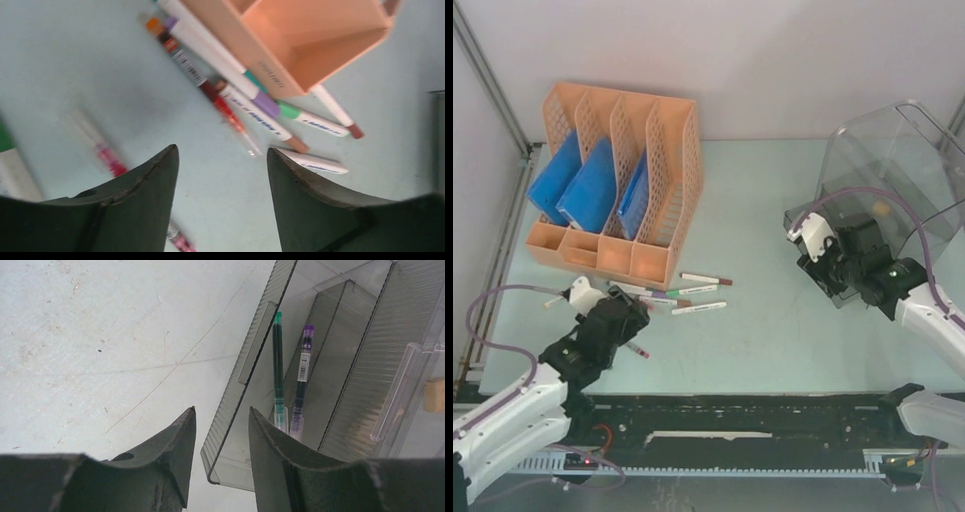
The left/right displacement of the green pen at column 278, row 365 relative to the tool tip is 0.057m to the right.
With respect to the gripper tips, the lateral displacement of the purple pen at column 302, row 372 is 0.083m to the right.
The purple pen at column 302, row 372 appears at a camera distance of 0.236m.
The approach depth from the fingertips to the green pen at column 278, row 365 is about 0.079m.
